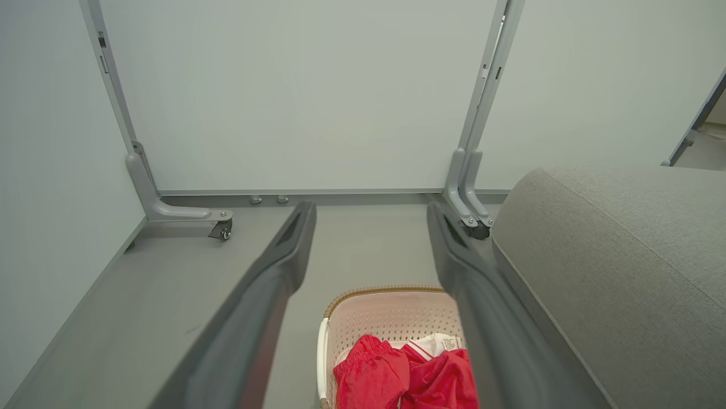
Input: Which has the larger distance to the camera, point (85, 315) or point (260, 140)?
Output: Point (260, 140)
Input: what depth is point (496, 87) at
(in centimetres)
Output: 84.3 cm
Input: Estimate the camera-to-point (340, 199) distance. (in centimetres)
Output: 103.1 cm
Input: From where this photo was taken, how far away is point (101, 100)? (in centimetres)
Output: 54.9 cm
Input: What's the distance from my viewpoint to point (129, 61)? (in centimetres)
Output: 64.1 cm
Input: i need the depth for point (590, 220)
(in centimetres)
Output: 48.5 cm
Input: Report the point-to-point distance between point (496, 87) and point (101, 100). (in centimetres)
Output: 100.5 cm
